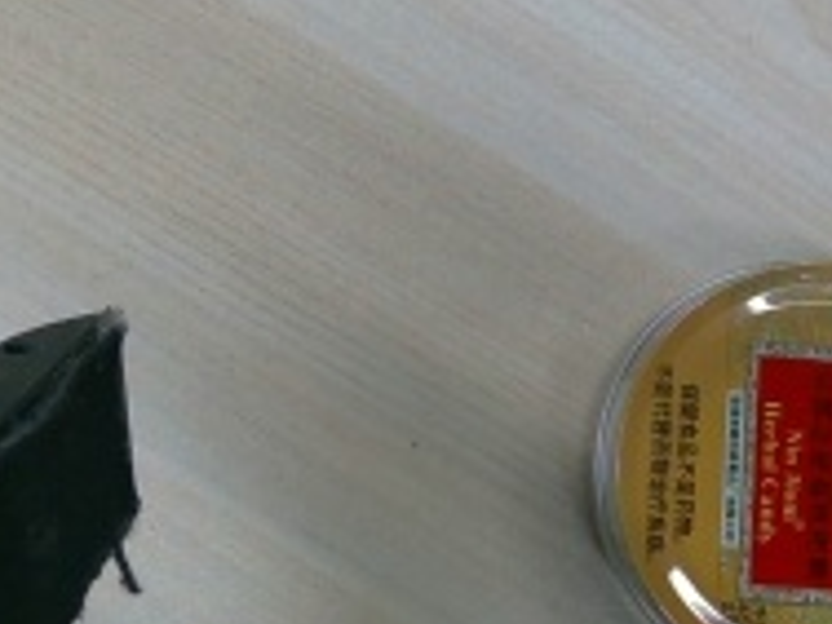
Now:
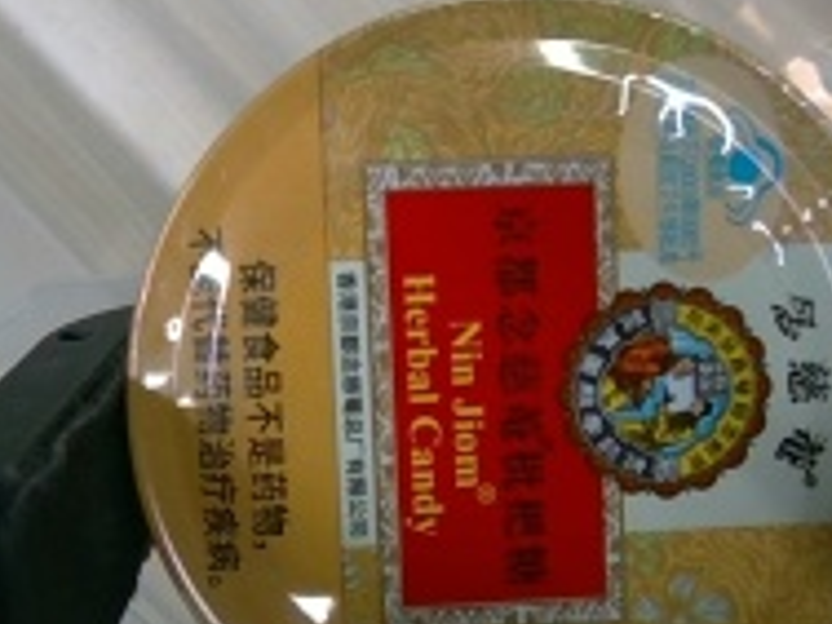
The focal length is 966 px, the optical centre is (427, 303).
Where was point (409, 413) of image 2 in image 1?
moved
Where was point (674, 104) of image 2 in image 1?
moved
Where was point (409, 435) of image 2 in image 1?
moved
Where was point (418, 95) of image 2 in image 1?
moved
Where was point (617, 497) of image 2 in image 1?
moved
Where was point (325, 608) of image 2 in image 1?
moved
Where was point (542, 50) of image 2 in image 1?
moved
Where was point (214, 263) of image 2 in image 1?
moved
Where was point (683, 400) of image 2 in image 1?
moved
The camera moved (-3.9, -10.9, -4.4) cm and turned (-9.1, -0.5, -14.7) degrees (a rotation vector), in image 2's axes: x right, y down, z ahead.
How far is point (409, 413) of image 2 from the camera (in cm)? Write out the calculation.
Same point in image 1: it moved, so can't triangulate
Estimated depth ≈ 8.0 cm
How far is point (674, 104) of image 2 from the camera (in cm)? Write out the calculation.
Same point in image 1: it moved, so can't triangulate
Estimated depth ≈ 7.8 cm
